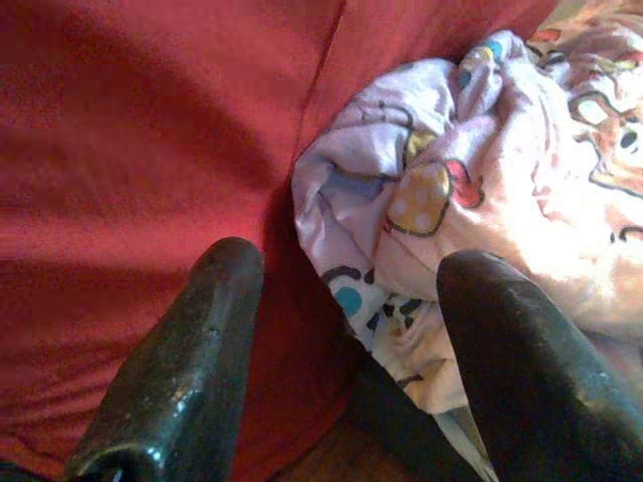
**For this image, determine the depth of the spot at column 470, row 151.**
33.7 centimeters.

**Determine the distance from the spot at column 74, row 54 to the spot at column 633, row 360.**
39.1 centimeters.

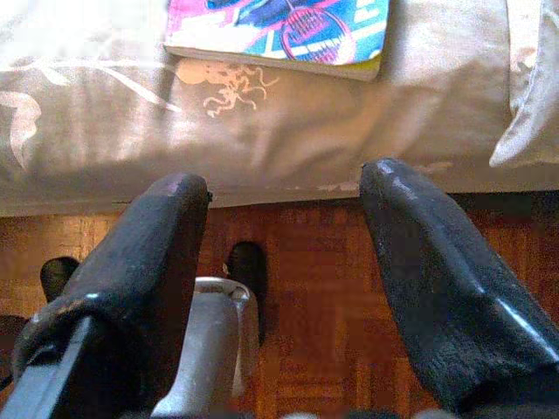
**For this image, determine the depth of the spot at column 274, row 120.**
26.7 centimeters.

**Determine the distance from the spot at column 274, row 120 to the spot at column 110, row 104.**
12.4 centimeters.

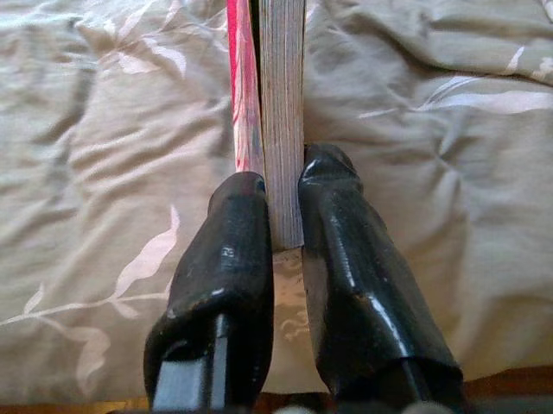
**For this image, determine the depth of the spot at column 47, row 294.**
25.2 centimeters.

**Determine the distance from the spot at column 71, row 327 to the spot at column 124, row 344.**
4.1 centimeters.

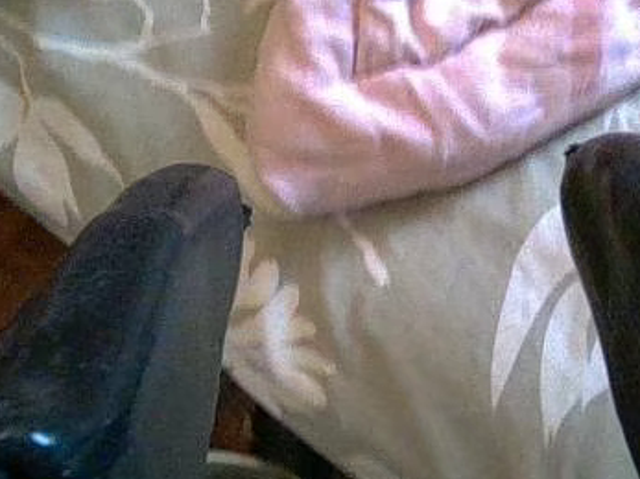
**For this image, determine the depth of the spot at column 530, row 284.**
24.5 centimeters.

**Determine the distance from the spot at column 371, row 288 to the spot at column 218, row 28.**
10.3 centimeters.

